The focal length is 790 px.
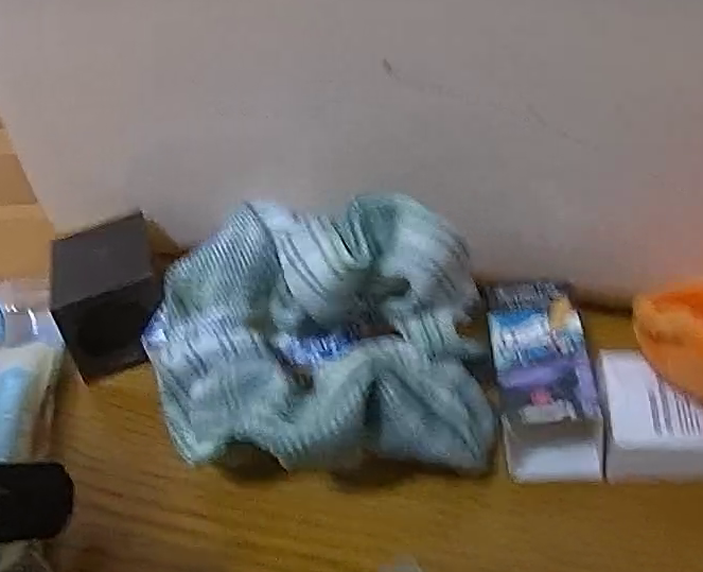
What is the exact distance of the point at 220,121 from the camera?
0.711ft

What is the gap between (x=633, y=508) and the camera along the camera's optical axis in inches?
7.00

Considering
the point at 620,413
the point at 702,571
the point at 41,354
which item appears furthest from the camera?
the point at 41,354

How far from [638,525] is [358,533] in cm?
6.8

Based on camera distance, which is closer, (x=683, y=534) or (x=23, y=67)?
(x=683, y=534)

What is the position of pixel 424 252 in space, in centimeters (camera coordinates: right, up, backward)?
(1.7, 0.8, -18.3)

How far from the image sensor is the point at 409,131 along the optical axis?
7.87 inches

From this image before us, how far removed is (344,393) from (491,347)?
0.175 ft

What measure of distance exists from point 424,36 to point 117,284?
10.8 cm

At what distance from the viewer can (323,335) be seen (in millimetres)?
202

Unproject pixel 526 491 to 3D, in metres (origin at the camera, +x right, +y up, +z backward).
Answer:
(0.043, -0.050, -0.185)

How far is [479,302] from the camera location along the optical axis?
0.723 feet

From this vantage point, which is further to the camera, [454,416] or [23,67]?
[23,67]

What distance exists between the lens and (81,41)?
0.21 m

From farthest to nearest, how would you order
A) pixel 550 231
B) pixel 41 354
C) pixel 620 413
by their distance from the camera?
pixel 41 354 > pixel 550 231 > pixel 620 413

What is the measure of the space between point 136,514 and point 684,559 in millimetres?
138

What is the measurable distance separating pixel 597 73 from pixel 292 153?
0.09 metres

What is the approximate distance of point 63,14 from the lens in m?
0.21

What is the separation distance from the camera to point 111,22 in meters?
0.20

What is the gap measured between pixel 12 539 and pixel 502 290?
13.7cm

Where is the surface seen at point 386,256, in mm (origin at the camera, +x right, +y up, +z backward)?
(8, 7, -186)

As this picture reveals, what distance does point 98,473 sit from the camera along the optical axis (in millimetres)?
208

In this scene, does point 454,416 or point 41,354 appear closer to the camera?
point 454,416
